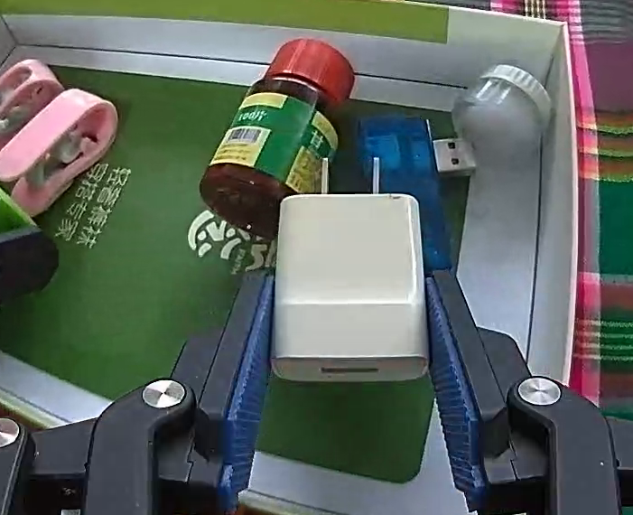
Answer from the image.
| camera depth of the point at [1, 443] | 70 millimeters |
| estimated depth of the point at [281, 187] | 141 millimeters |
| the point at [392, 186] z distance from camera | 150 millimeters |
